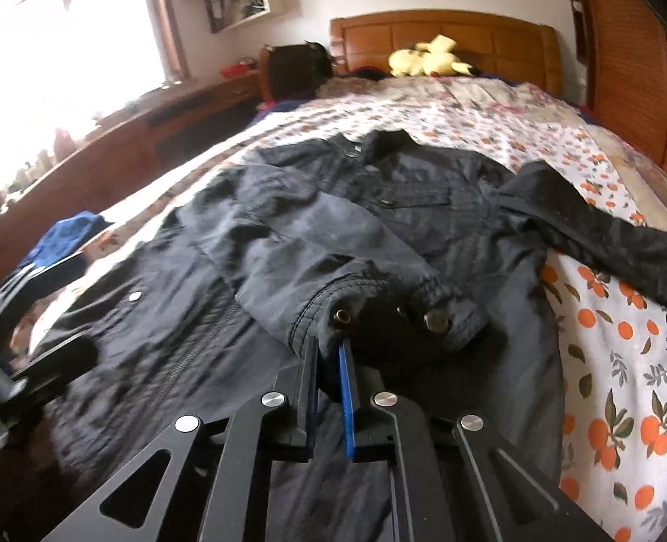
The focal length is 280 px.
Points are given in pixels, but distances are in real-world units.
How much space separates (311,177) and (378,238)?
8.23 inches

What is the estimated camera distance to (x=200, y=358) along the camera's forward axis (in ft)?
0.647

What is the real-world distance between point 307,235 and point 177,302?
15.6 centimetres

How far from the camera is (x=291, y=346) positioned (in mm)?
165

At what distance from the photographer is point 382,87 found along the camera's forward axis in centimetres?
122.0

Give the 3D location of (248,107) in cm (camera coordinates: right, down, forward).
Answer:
(-54.9, -106.5, 153.1)

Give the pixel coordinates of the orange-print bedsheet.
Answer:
[610, 330]

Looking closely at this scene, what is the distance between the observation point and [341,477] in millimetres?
113

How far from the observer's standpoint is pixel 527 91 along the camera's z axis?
3.021ft

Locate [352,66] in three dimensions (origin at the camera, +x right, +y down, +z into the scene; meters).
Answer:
(0.127, -1.343, 1.474)

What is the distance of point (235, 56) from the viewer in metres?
1.700

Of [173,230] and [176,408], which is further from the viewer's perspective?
[173,230]

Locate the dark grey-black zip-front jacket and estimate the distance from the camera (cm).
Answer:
(374, 249), 25.8 cm

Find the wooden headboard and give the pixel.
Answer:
(449, 31)

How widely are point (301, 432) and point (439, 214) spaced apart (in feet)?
0.939

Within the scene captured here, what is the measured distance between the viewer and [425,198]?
0.332 meters

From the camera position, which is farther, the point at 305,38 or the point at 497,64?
the point at 305,38

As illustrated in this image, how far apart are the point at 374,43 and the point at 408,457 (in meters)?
1.978

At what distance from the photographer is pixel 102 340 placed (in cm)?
22.9

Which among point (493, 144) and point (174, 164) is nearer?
point (493, 144)
